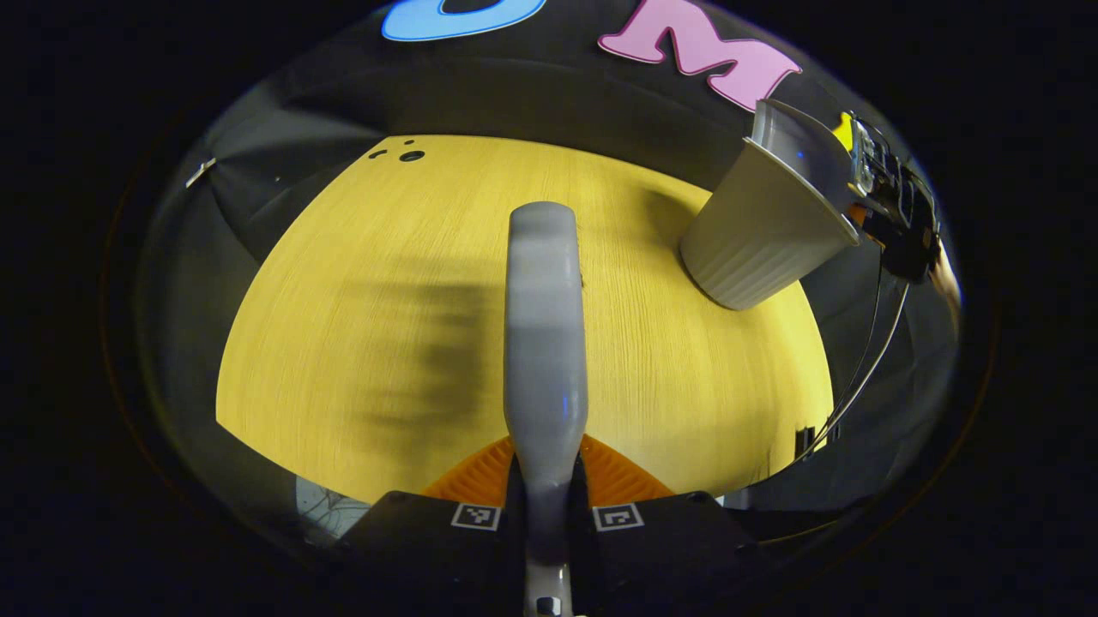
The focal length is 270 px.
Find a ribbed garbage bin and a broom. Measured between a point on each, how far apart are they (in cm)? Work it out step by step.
Ribbed garbage bin: at (759, 244), depth ≈ 25.8 cm
Broom: at (543, 326), depth ≈ 10.3 cm
Offset in the image plane ≈ 28.4 cm
Depth offset = 25.8 - 10.3 = 15.5 cm
Total distance = √(offset in the image plane² + depth offset²) = √(28.4² + 15.5²) = 32.4 cm
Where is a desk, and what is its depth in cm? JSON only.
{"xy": [360, 257], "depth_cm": 29.0}
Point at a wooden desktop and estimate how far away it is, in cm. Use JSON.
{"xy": [386, 284], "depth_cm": 28.1}
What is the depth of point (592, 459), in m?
0.104
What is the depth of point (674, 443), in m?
0.257
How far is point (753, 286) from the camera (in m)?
0.310
